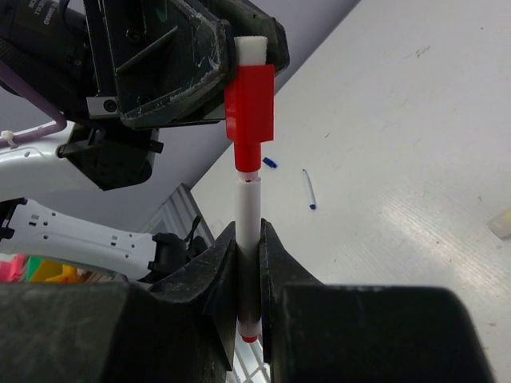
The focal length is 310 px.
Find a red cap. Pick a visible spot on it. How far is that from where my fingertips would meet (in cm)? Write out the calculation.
Where the fingertips would meet: pixel (250, 228), depth ≈ 14.9 cm
Red cap: pixel (249, 95), depth ≈ 9.2 cm
Ahead = object depth - fingertip depth = 9.2 - 14.9 = -5.7 cm
Right of the fingertips ≈ 0.2 cm
Down from the fingertips ≈ -4.6 cm
Distance = √(ahead² + right² + down²) = √((-5.7)² + 0.2² + (-4.6)²) = 7.3 cm
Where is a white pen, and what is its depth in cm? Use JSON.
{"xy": [307, 183], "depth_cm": 57.4}
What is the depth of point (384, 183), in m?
0.48
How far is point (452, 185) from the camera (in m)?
0.42
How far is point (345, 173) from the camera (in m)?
0.54
